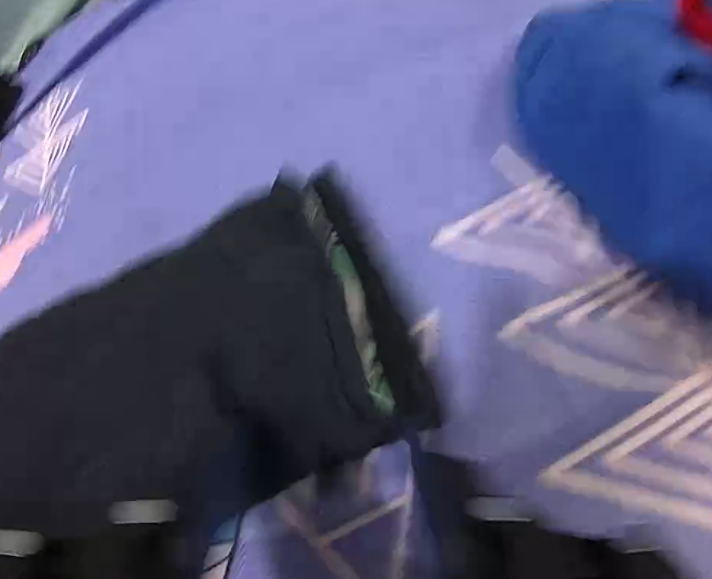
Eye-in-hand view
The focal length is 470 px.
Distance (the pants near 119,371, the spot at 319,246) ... 0.10 m.
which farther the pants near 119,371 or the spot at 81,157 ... The spot at 81,157.
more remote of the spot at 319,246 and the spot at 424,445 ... The spot at 319,246.
